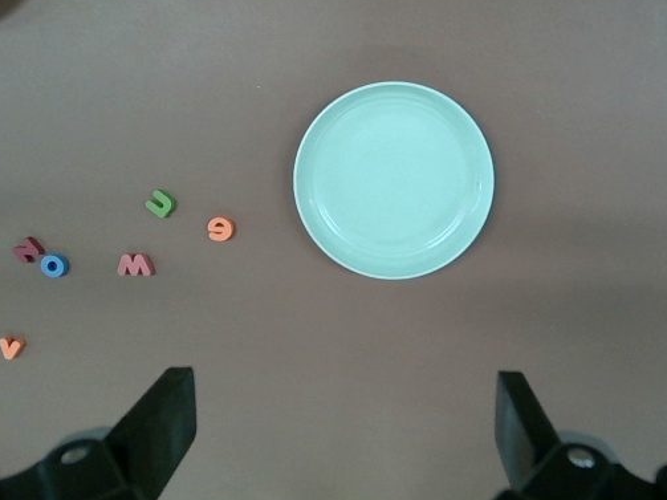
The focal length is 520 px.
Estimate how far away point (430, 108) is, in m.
0.507
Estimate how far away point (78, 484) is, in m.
0.094
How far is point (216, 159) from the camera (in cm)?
53.4
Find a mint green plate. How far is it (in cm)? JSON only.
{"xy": [394, 163], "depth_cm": 52.5}
